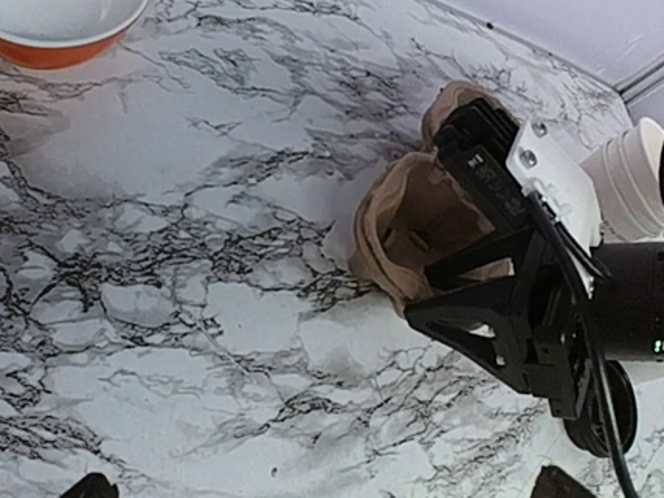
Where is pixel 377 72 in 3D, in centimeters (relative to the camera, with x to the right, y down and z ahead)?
(4.0, -15.0, 42.8)

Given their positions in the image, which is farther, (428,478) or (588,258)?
(428,478)

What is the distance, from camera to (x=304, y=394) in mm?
289

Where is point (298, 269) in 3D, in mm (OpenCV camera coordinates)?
(-20, 12, 318)

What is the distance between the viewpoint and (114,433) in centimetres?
23.0

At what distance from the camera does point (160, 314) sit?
0.265 m

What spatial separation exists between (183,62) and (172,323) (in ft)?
0.587

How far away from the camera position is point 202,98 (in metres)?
0.328

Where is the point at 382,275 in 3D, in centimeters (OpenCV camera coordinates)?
(2.8, 1.5, 28.9)

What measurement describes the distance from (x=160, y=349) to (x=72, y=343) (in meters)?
0.046

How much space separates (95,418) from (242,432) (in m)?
0.078

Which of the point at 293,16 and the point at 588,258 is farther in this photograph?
the point at 293,16

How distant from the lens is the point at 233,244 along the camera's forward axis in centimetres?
30.2

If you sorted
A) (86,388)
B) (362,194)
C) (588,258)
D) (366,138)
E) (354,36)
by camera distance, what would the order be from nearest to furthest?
(588,258)
(86,388)
(362,194)
(366,138)
(354,36)

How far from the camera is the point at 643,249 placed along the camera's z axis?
0.213 meters

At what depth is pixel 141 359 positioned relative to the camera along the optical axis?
0.251m

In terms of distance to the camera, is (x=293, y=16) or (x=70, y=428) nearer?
(x=70, y=428)

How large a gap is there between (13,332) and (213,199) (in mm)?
139

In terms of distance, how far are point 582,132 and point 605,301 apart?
46.4 cm

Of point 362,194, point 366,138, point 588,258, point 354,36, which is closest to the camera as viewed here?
point 588,258

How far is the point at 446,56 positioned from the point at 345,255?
27.1 centimetres

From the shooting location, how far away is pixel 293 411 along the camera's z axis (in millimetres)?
282

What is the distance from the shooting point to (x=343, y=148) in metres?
0.374
